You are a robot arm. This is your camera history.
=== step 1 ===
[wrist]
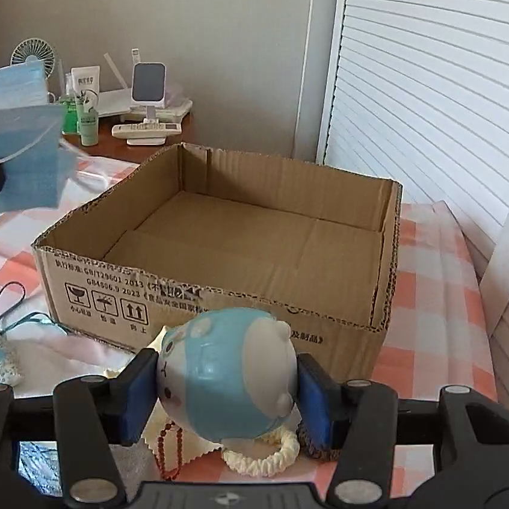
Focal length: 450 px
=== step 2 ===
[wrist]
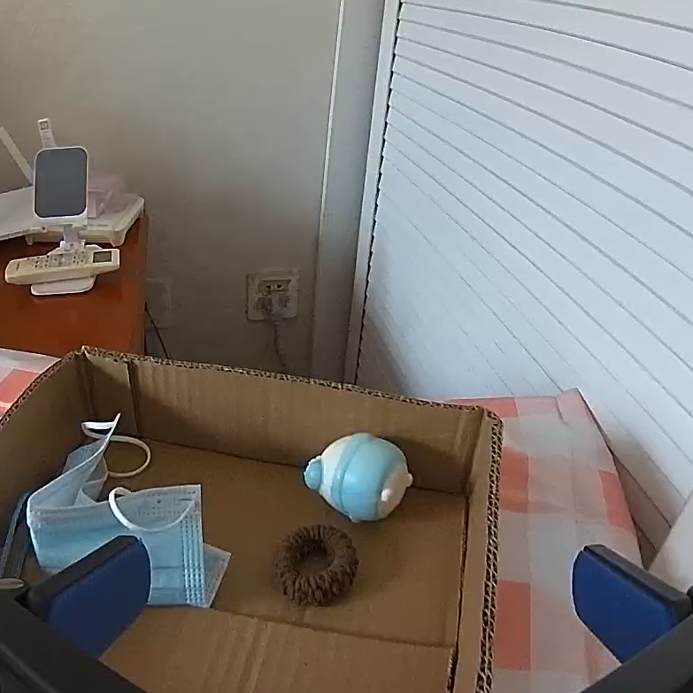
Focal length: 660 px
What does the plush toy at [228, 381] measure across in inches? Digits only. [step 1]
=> 1.6
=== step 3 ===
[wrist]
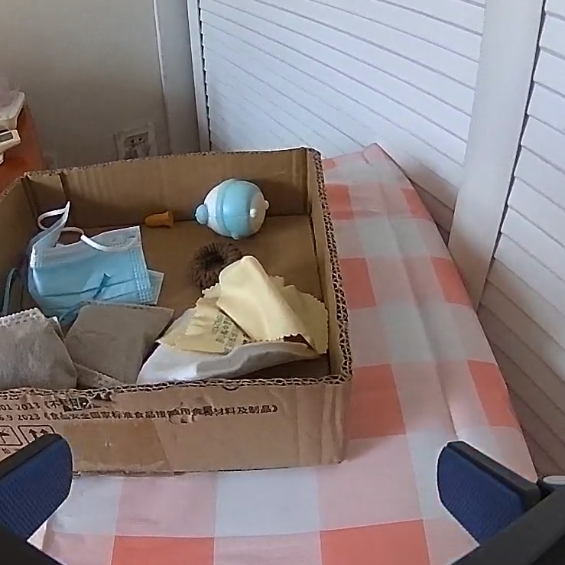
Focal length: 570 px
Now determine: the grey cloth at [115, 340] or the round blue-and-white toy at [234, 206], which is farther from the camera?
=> round blue-and-white toy
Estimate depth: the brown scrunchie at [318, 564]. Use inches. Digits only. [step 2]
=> 12.9
